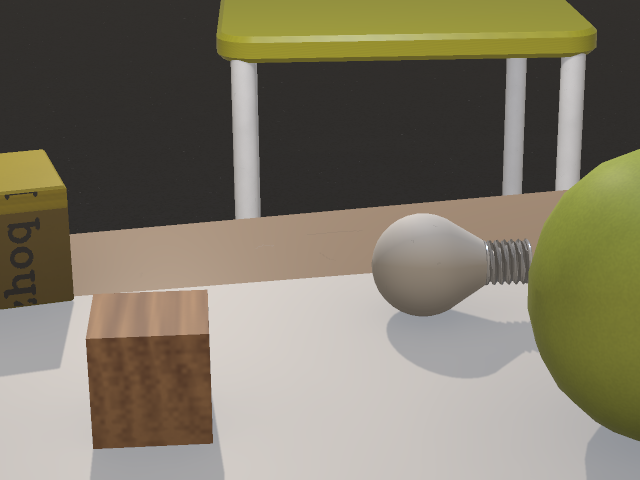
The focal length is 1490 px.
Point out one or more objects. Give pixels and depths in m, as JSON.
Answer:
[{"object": "bulb", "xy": [441, 264], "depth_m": 0.433}]

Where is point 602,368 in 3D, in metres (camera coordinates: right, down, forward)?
(0.065, 0.029, 0.342)

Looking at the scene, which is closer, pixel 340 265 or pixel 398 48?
pixel 340 265

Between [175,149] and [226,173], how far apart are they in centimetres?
19.9

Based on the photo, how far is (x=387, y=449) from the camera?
0.37 meters

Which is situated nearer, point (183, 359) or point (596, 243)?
point (596, 243)

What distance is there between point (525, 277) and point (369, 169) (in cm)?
233.9

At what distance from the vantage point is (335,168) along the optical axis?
2788mm

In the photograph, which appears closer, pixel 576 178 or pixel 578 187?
pixel 578 187

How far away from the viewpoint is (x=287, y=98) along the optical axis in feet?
10.83

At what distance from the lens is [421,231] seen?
43.6 cm

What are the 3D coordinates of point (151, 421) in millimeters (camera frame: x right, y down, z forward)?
(-42, 45, 369)

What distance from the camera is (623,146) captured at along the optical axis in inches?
114.59

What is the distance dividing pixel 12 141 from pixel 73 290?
2591 mm

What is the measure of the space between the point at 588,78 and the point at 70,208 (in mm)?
1407

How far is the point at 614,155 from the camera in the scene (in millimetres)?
2852

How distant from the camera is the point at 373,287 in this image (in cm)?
47.3

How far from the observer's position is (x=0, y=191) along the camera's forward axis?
447mm
